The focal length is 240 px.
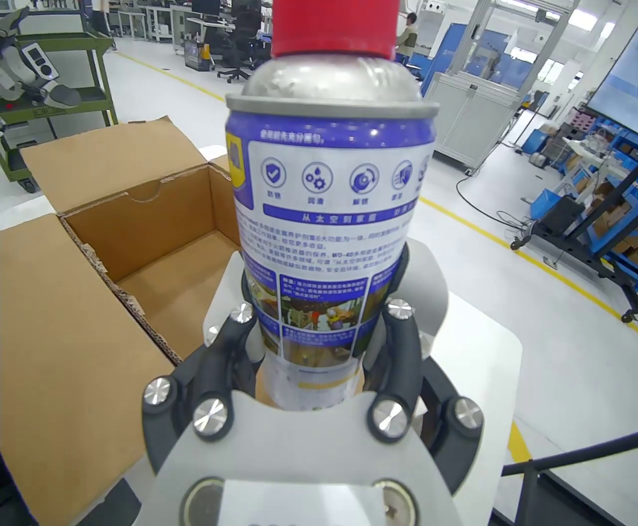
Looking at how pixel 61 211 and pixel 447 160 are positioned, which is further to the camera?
pixel 447 160

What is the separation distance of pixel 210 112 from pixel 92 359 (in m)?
3.330

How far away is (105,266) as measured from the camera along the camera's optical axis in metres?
0.368

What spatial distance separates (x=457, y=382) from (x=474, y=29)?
393.4cm

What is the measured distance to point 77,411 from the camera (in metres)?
0.157

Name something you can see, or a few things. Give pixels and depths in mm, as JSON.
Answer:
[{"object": "box", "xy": [164, 230], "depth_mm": 418}, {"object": "spray can", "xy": [325, 214], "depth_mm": 61}]

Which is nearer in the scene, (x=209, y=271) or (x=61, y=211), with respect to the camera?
(x=61, y=211)

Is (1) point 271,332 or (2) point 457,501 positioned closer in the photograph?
(1) point 271,332

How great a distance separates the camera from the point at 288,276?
0.244 feet

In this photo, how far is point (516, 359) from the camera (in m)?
0.440

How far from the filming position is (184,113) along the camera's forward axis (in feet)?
8.555

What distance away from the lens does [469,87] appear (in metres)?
2.565

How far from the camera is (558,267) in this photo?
1906mm

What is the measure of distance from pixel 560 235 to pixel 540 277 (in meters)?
0.566

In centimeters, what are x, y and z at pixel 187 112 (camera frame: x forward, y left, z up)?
(264.4, 140.2, 163.6)

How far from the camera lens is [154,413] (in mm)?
66

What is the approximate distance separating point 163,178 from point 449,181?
9.981 ft

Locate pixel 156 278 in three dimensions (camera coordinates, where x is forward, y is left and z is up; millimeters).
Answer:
(416, 272, -40)
